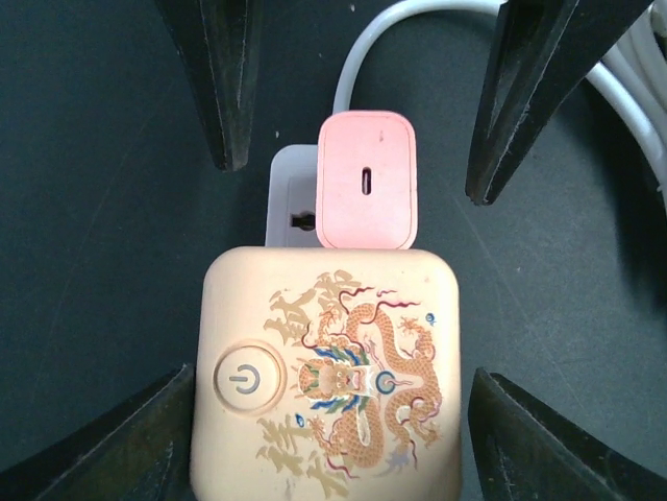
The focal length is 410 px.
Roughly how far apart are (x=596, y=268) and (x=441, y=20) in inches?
5.55

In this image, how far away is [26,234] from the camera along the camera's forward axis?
19.1 cm

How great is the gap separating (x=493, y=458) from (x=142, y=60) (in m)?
0.230

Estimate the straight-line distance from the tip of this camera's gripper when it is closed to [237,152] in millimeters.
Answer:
67

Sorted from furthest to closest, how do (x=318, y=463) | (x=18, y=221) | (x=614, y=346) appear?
(x=18, y=221)
(x=614, y=346)
(x=318, y=463)

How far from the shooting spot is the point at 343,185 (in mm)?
106

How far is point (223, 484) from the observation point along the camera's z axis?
2.98 inches

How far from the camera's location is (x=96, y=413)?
17.4 centimetres

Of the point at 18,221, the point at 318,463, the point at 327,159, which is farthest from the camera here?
the point at 18,221

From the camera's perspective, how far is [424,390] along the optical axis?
77mm

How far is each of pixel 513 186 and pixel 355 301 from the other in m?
0.137

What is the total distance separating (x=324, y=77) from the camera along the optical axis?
20.1cm

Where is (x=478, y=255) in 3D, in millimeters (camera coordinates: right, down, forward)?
(65, 2, 180)

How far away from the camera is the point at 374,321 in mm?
80

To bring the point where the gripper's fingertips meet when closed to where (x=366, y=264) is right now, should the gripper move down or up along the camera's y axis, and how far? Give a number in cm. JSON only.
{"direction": "up", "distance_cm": 3.0}

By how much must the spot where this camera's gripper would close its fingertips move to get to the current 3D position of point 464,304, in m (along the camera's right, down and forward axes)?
(0.057, -0.010, 0.081)

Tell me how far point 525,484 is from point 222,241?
14.8cm

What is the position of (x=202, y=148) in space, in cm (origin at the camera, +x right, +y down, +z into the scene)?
(-6.2, -4.9, 19.7)

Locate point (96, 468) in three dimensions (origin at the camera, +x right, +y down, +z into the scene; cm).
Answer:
(-3.7, 3.4, 6.3)

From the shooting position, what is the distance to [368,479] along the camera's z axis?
74mm

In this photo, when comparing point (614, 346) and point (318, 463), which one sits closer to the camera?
point (318, 463)

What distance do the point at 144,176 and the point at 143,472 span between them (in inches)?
5.90

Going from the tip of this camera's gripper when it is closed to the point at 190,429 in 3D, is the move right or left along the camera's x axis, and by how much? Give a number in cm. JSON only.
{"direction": "left", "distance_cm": 3.1}

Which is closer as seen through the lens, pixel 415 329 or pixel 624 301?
pixel 415 329

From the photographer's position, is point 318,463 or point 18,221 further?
point 18,221

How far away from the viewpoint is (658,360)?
0.168 meters

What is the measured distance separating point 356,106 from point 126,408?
165 millimetres
